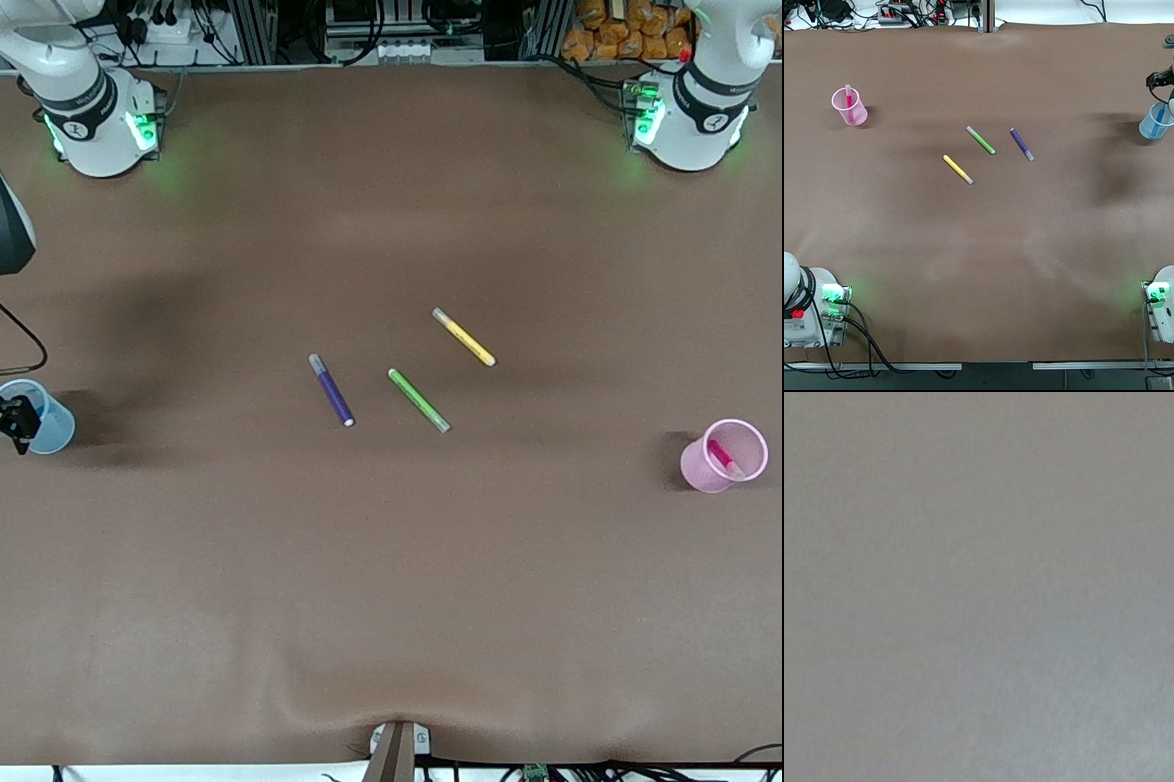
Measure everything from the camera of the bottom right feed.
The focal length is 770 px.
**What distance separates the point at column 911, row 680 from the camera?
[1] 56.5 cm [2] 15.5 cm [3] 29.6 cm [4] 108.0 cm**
3

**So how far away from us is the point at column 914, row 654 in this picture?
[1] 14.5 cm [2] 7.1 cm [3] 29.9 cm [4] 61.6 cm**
3

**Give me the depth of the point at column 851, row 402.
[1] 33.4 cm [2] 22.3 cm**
1

